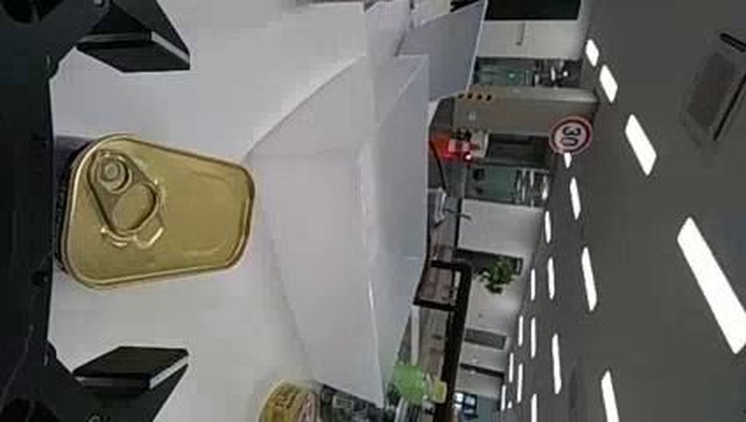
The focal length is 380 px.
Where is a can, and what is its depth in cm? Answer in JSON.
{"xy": [162, 213], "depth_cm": 15.8}
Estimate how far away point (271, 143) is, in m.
0.291
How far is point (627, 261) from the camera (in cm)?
441.5
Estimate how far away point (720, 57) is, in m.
3.196
